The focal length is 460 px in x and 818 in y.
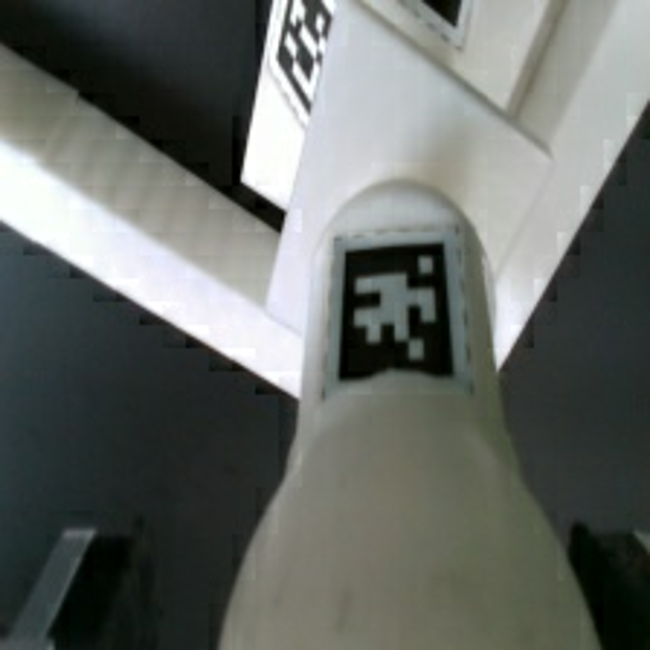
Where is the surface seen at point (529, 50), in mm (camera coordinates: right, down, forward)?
(66, -50, 152)

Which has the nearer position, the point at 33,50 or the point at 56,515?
the point at 33,50

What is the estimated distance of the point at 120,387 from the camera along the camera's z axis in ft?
0.786

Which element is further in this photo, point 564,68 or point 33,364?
point 33,364

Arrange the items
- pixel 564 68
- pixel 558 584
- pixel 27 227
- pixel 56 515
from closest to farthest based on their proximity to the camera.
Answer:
pixel 558 584
pixel 564 68
pixel 27 227
pixel 56 515

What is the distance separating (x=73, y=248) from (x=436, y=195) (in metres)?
0.134

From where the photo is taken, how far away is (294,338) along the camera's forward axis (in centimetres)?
17.7

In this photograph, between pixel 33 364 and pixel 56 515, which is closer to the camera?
pixel 33 364

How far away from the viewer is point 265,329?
176 mm

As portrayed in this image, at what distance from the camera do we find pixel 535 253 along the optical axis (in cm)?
15.9

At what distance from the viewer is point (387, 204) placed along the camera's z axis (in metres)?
0.102

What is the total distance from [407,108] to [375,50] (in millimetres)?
11

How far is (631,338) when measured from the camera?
20.8 centimetres

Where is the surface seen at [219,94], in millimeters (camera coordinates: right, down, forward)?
(-42, -49, 175)

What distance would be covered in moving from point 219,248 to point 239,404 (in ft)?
0.246

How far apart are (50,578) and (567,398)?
218 mm

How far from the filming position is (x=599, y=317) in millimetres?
205

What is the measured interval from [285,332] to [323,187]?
0.210 ft

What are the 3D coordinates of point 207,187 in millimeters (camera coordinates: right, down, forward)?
(-50, -31, 188)

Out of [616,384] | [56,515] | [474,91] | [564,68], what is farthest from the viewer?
[56,515]

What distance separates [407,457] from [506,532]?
0.045ft

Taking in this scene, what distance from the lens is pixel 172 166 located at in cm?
18.4

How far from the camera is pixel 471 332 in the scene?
85 millimetres
